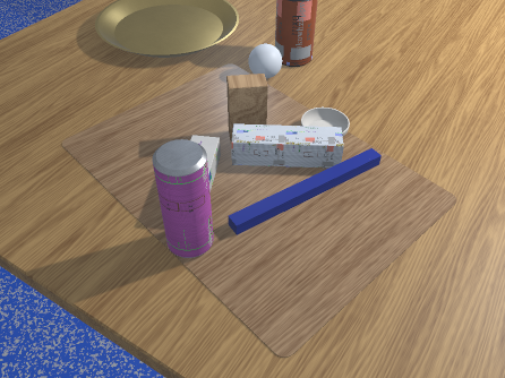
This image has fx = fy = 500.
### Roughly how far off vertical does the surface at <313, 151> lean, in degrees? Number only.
2

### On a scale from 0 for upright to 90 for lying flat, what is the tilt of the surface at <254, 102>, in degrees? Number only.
0

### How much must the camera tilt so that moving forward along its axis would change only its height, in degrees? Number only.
45

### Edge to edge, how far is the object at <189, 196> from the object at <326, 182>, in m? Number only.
0.023

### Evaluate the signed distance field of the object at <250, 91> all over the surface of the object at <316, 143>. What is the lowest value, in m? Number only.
0.005

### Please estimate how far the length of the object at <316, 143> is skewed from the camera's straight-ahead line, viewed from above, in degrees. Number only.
88

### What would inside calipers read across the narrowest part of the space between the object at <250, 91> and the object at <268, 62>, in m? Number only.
0.114

